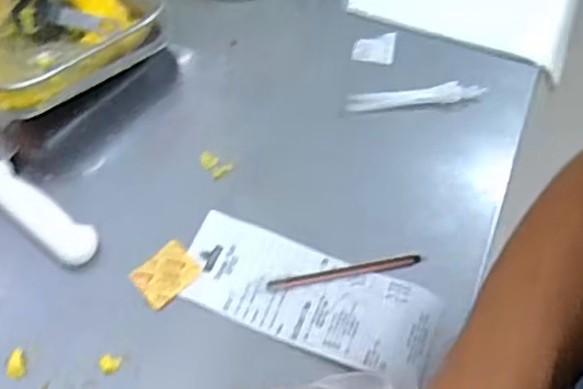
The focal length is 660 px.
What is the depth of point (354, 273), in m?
0.528
